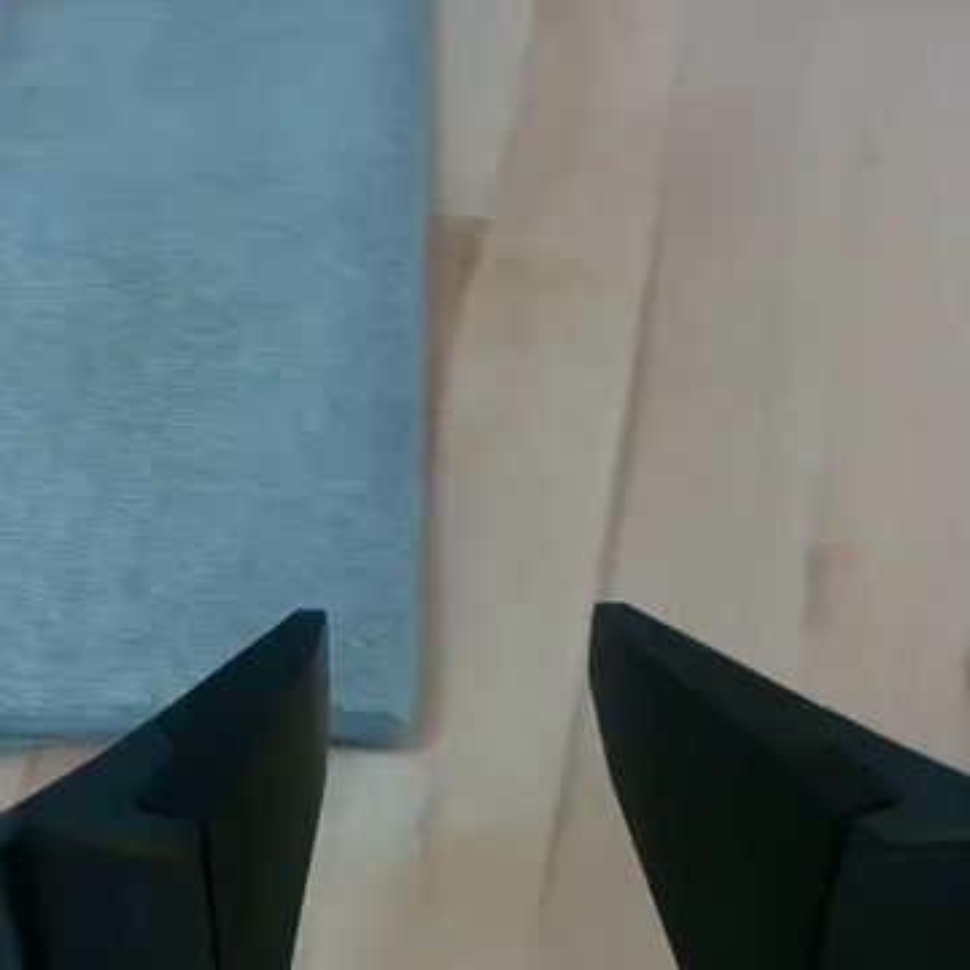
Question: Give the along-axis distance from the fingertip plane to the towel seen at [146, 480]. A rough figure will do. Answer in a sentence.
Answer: The forward distance from the fingertips along the gripper's pointing direction to the towel seen at [146, 480] is 0.12 metres.

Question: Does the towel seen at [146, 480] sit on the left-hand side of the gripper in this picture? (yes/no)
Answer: yes

